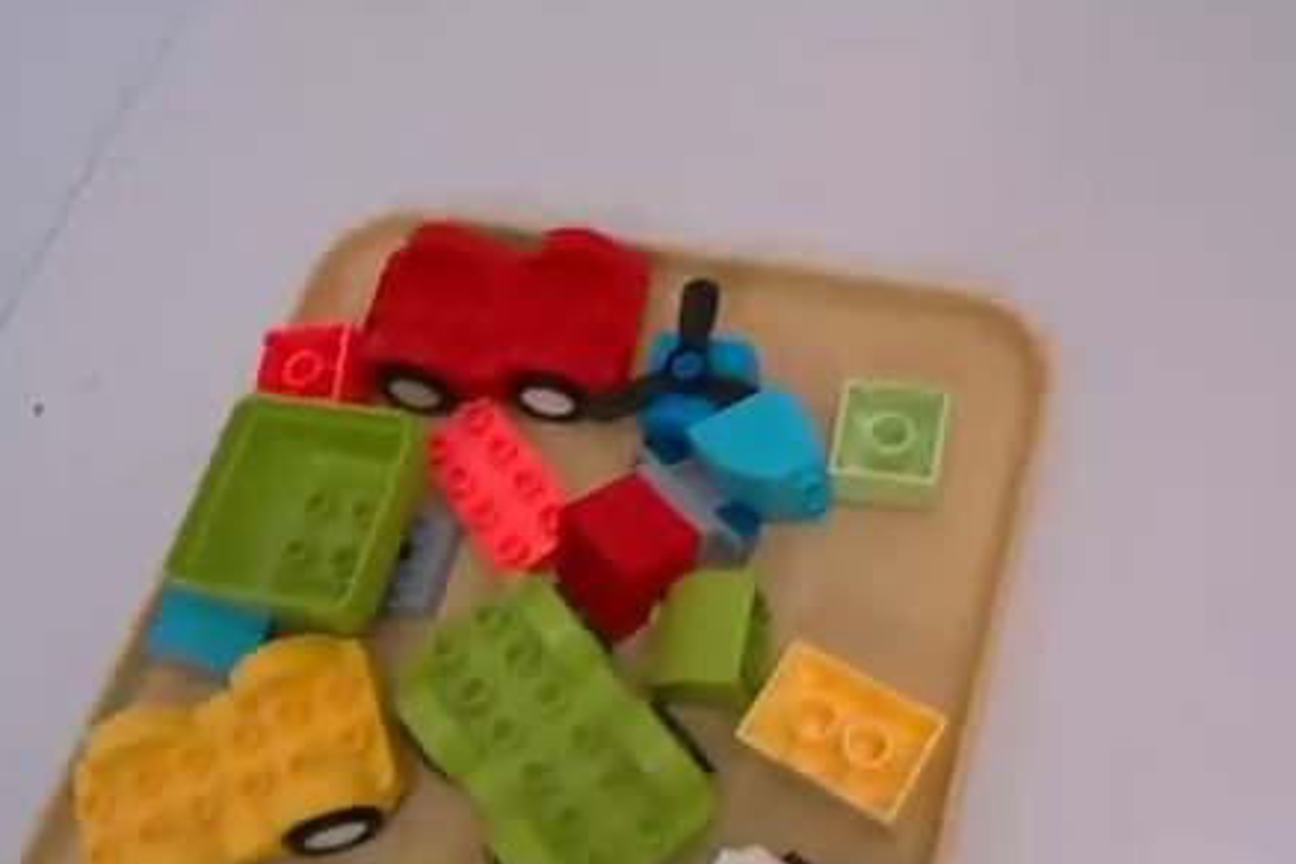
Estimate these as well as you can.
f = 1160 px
true distance the lime green block at [892, 424] to the yellow block at [821, 720] (metres):
0.094
the yellow block at [821, 720] measured width (metres):
0.032
length (the yellow block at [821, 720]) (metres):
0.047
the red block at [628, 542] distance from lens (metres):
0.339
the lime green block at [892, 424] measured width (metres):
0.032
